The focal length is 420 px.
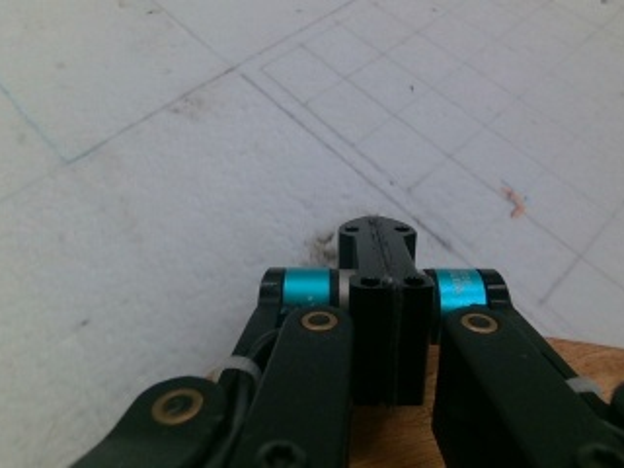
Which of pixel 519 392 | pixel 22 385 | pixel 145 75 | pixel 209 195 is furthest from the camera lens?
pixel 145 75

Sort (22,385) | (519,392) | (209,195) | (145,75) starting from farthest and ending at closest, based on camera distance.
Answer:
(145,75)
(209,195)
(22,385)
(519,392)

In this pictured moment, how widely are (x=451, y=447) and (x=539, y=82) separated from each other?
0.136 meters

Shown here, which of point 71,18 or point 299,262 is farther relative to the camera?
point 71,18

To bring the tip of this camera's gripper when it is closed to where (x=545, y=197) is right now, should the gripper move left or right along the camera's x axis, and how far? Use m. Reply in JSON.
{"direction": "right", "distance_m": 0.056}

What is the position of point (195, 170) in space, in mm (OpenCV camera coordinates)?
(-35, -19, 131)

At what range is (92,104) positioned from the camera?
145 mm

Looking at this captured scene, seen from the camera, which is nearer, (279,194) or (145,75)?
(279,194)

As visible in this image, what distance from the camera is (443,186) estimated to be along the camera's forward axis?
0.127m

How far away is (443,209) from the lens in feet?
0.404

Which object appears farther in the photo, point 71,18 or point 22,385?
point 71,18

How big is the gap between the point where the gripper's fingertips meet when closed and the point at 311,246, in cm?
1.6

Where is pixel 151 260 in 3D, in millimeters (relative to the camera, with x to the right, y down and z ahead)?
(-43, 7, 116)

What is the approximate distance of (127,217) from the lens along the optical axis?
123mm

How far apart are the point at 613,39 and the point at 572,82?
0.035m

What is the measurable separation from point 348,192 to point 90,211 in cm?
7.5

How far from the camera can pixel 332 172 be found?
13.0cm

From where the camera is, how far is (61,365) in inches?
4.05

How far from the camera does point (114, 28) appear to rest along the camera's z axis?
16.4 cm

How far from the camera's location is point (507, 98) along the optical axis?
145mm

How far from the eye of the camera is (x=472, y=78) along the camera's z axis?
0.150m

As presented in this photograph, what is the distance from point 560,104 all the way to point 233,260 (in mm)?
124

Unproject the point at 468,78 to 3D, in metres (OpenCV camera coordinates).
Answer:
(0.057, -0.056, 0.150)

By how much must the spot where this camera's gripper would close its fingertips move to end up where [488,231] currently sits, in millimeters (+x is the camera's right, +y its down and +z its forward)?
(36, -8, 7)

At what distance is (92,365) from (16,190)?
0.202 feet

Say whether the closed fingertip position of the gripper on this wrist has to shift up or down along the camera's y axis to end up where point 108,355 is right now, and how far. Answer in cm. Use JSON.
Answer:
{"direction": "down", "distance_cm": 2.2}

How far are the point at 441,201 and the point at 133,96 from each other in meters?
0.108
